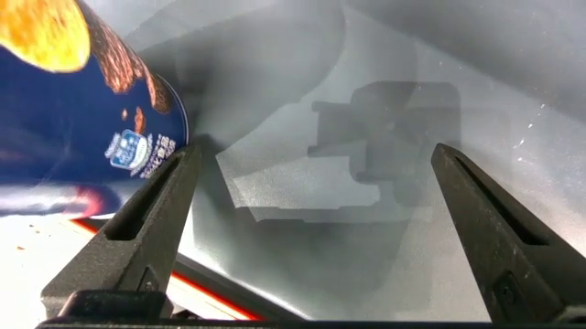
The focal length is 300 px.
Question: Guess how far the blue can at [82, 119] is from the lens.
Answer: 7.1 centimeters

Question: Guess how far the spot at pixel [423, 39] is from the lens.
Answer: 14.7 centimeters

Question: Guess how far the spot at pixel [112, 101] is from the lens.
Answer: 8.0 centimeters

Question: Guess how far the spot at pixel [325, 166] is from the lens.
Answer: 13.6 centimeters

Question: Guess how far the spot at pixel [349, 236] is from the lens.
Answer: 13.3 centimeters

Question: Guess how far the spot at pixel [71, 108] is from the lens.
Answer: 6.7 centimeters

